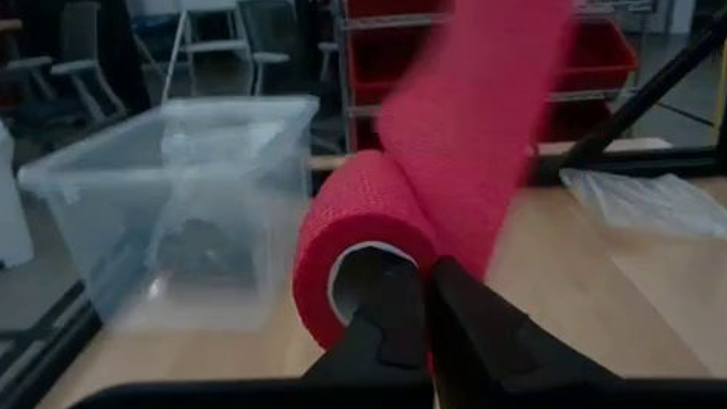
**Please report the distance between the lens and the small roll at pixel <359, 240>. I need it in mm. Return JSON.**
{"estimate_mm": 102}

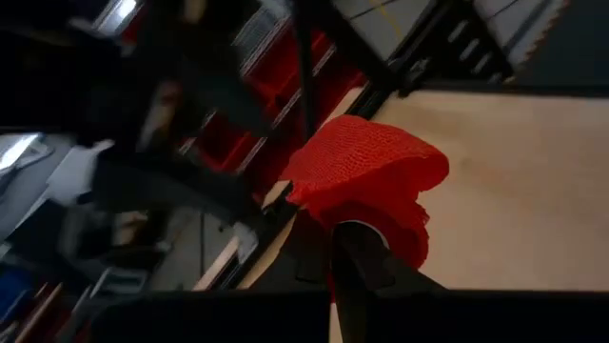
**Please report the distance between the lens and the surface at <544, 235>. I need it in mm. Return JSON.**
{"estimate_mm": 242}

